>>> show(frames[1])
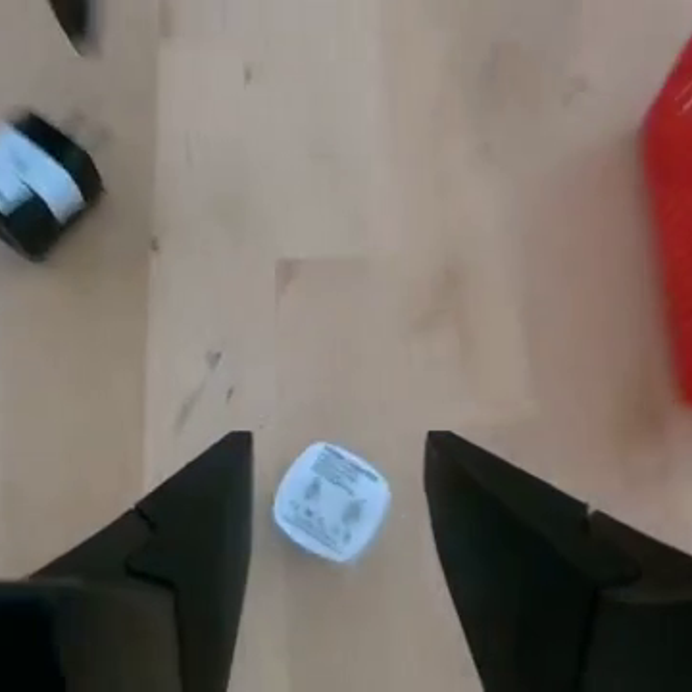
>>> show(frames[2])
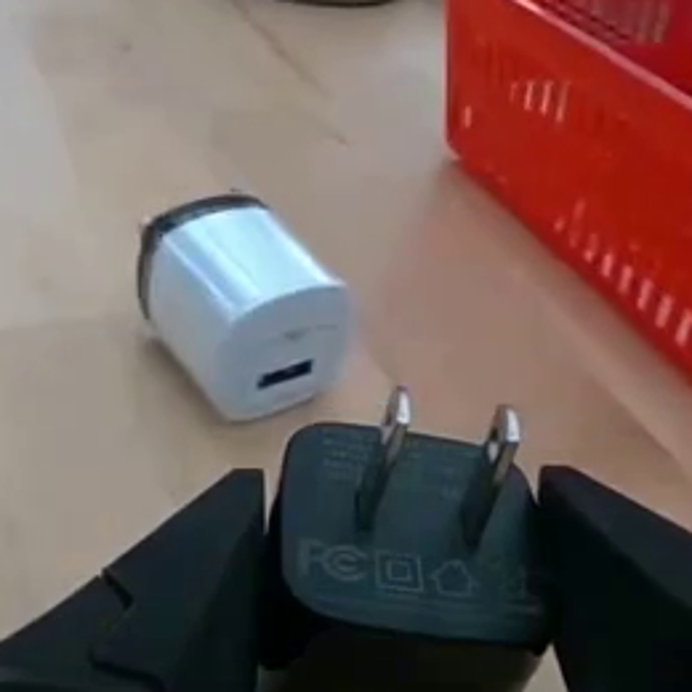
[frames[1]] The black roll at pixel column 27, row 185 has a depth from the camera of 20.1 cm.
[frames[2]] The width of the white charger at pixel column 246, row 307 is 4.6 cm.
